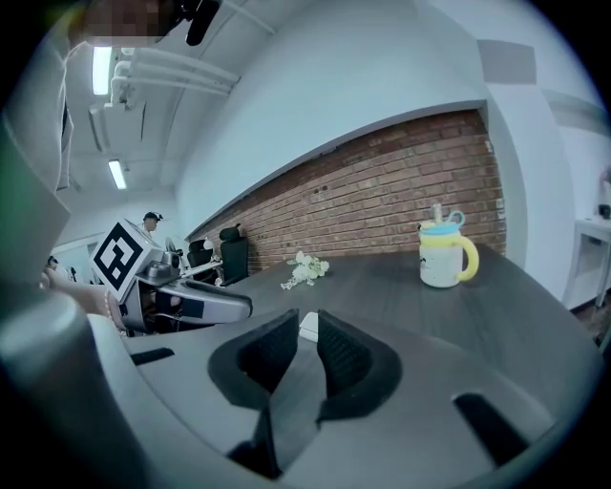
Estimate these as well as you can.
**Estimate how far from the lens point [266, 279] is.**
71.8 centimetres

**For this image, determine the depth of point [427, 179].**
58.9 centimetres

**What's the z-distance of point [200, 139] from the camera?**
165.6 centimetres

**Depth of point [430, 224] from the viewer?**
30.3 centimetres

